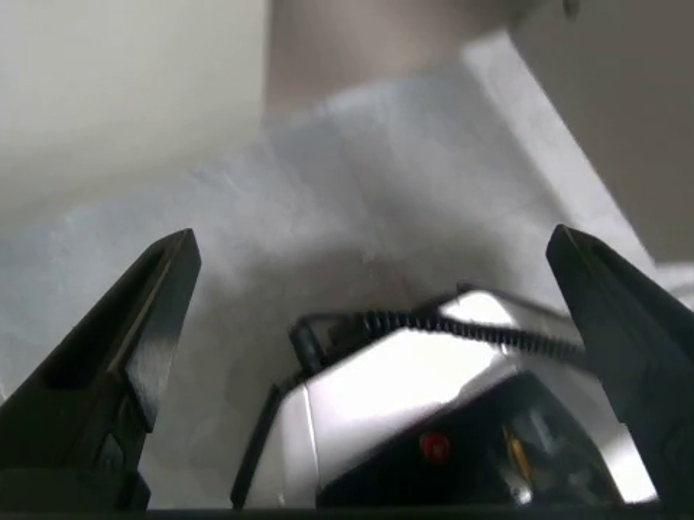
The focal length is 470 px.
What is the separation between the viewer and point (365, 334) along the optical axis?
46.8 centimetres

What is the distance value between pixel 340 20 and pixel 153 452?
61.7 centimetres

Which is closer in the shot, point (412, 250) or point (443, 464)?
point (443, 464)

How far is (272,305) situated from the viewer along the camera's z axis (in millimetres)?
677

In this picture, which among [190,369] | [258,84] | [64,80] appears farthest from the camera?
[190,369]

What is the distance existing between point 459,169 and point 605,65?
24.9 centimetres

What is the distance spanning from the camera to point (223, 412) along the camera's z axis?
661mm

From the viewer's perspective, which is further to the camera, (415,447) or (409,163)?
(409,163)

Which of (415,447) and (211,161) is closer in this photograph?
(415,447)

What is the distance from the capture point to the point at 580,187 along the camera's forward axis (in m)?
0.786

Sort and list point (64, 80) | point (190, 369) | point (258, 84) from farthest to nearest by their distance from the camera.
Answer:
point (190, 369) → point (258, 84) → point (64, 80)

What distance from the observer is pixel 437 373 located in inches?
18.46

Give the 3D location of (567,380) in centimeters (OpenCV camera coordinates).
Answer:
(23.4, 12.8, 49.9)

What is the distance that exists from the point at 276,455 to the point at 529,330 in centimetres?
28.4

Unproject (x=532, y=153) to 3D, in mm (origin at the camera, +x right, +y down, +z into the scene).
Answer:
(302, -173, 769)

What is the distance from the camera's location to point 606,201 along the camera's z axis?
0.793 meters

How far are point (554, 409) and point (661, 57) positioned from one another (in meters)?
0.379

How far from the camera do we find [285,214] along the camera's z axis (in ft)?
2.239

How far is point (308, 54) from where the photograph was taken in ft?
1.850

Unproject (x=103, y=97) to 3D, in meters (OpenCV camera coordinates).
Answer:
(-0.173, -0.116, 0.331)

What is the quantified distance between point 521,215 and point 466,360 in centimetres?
37.4

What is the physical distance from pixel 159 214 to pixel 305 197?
0.204 m

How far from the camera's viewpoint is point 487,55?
750 millimetres
